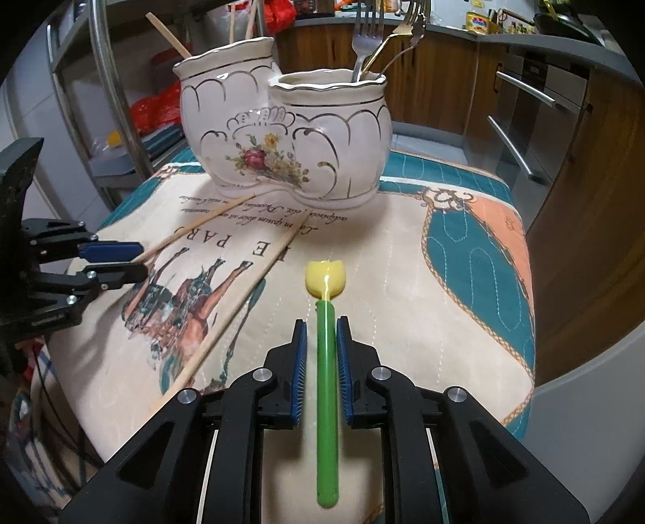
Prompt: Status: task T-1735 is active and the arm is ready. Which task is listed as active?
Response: T-1735

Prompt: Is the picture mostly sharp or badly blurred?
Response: Mostly sharp

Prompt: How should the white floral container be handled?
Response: Gently, since it looks breakable

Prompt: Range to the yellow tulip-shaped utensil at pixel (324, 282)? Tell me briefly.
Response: The yellow tulip-shaped utensil at pixel (324, 282) lies at roughly 146 mm from the camera.

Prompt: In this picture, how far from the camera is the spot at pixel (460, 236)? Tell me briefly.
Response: The camera is separated from the spot at pixel (460, 236) by 164 mm.

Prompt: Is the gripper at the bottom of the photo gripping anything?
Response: No, its jaws are open

